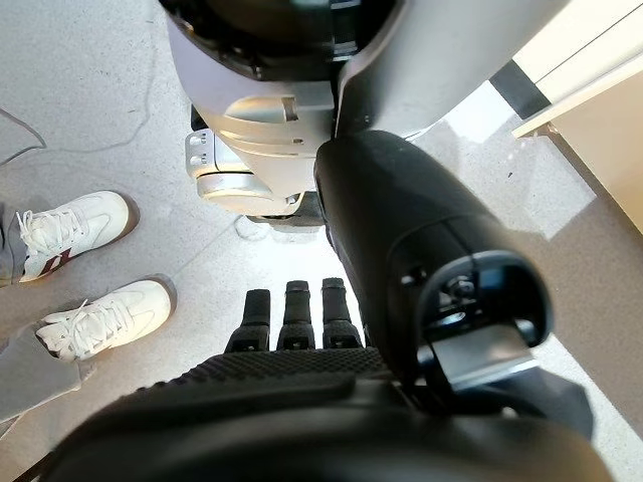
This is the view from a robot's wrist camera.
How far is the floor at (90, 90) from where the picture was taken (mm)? Around 743 mm.
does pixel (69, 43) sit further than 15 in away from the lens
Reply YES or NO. YES
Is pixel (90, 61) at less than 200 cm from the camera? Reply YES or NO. YES
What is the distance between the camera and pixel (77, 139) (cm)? Approximately 73.8 cm.
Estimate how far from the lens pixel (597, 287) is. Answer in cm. It's about 80.1 cm away.
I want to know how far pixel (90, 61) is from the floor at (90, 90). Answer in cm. Roughly 7.4 cm in a straight line.
